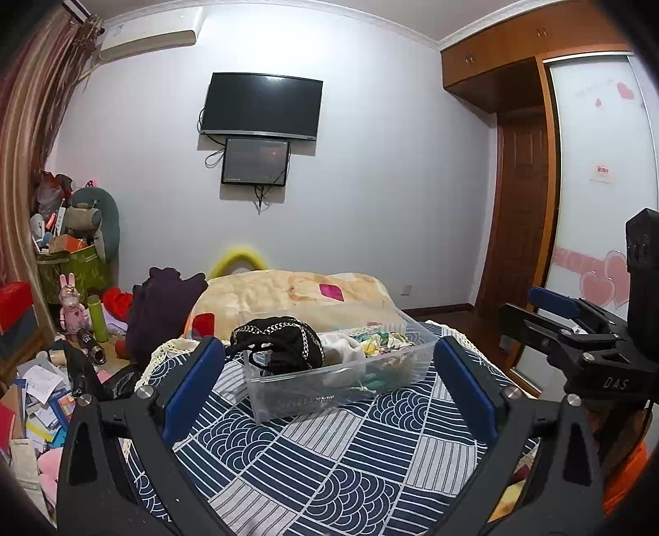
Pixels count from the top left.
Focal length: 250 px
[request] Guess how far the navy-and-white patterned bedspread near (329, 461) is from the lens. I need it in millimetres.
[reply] 205 millimetres
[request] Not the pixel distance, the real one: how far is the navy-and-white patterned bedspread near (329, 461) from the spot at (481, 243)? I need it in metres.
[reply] 2.512 metres
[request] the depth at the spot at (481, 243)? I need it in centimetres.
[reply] 217.6 centimetres
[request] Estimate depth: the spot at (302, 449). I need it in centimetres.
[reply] 22.0 centimetres
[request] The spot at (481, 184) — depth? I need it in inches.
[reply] 79.1 inches
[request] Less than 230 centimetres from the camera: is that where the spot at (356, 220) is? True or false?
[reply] True
